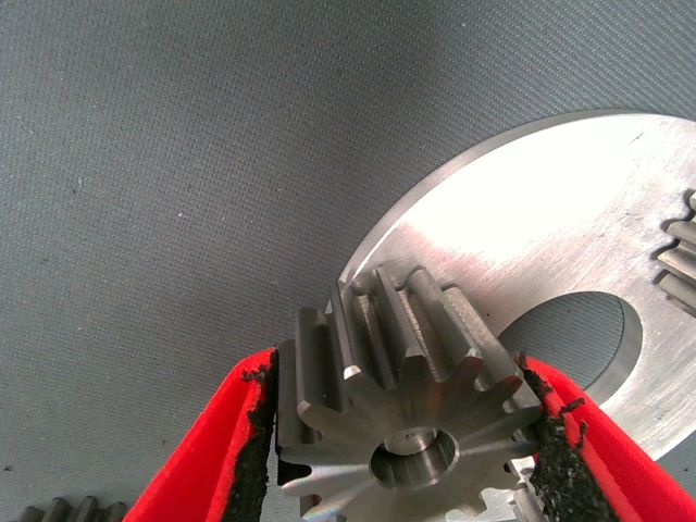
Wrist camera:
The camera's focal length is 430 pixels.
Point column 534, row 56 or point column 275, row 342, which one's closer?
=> point column 534, row 56
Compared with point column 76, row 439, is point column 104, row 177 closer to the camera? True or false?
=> true
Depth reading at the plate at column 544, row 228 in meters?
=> 0.096 meters
